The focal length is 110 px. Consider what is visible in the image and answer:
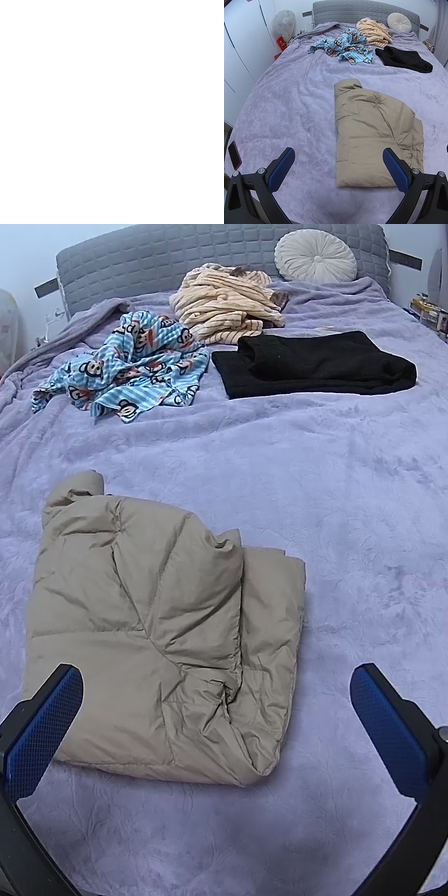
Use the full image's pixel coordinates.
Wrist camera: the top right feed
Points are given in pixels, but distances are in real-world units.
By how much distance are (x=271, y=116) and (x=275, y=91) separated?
0.552ft

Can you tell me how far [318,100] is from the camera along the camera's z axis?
477mm

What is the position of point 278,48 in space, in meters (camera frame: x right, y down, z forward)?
(-0.861, -0.970, 1.223)

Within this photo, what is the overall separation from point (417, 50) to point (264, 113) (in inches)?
57.75

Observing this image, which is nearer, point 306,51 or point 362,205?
point 362,205

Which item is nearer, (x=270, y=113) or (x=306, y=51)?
(x=270, y=113)

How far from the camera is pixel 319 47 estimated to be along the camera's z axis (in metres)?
0.741

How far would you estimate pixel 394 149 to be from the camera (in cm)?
25.8

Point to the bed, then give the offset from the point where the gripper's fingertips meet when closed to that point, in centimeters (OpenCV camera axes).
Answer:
(286, 107), offset (-24.0, -6.7, 34.0)

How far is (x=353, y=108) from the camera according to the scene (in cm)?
31.8

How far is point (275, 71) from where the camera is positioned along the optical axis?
62.5 cm

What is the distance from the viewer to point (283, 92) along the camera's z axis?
0.518m

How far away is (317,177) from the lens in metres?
0.291

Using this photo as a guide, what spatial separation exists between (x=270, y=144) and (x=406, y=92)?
0.698 m

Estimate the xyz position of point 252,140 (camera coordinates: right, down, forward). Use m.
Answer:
(-0.403, 0.131, 0.381)

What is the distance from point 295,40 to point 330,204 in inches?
51.35

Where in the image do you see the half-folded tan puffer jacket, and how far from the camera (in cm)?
(373,131), 27.1 cm

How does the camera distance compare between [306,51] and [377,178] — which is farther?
[306,51]

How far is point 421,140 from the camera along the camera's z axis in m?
0.267
